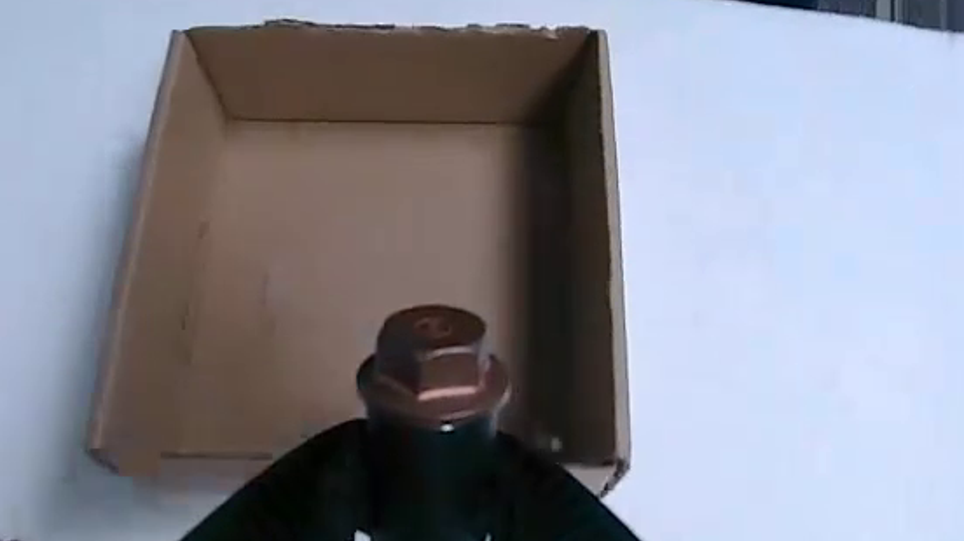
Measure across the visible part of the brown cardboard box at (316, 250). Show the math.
True size ≈ 15.1 cm
Endpoints: (127, 244), (619, 260)
Size in the image = √((619 - 127)² + (260 - 244)²) = 492 px
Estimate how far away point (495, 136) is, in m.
0.316
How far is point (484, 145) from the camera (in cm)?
31.5
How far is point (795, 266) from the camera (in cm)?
29.2
